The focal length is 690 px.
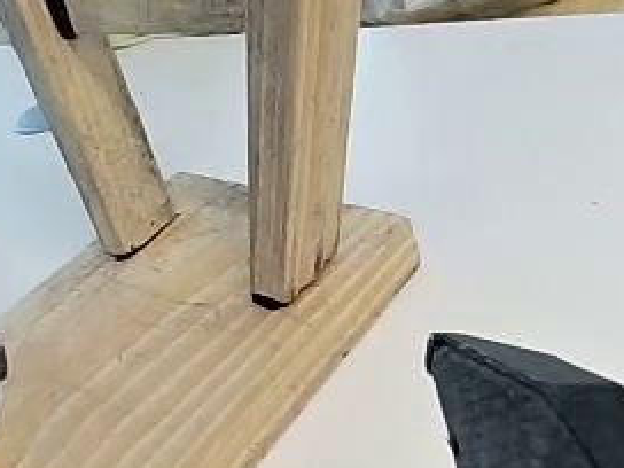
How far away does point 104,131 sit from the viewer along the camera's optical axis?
28.5cm

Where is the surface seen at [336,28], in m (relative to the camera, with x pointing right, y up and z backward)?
(0.006, 0.057, -0.213)

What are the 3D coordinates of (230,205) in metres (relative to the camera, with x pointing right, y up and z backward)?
(-0.039, 0.014, -0.332)

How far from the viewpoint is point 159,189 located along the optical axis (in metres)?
0.316

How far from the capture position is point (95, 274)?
0.308 metres

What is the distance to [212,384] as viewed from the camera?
23.7 cm

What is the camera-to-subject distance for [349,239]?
291mm

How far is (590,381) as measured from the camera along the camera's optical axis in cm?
7.7

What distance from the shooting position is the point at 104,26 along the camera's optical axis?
245 millimetres

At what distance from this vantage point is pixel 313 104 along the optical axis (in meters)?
0.220

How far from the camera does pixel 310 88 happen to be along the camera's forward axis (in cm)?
21.6
